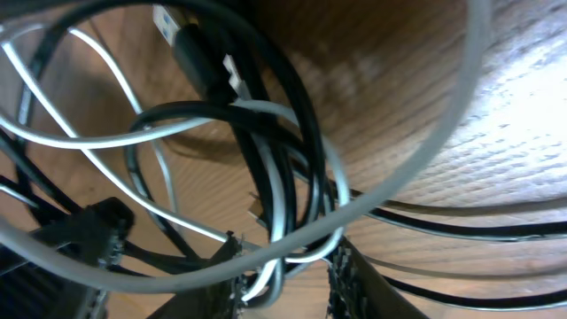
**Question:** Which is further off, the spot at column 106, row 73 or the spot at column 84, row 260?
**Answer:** It would be the spot at column 106, row 73.

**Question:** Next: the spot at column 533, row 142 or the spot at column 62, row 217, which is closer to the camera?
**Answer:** Looks like the spot at column 533, row 142.

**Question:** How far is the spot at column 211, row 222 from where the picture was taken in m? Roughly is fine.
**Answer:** 0.20 m.

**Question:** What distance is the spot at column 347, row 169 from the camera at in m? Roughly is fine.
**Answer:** I'd estimate 0.11 m.

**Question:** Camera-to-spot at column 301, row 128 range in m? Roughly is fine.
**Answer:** Looks like 0.08 m.

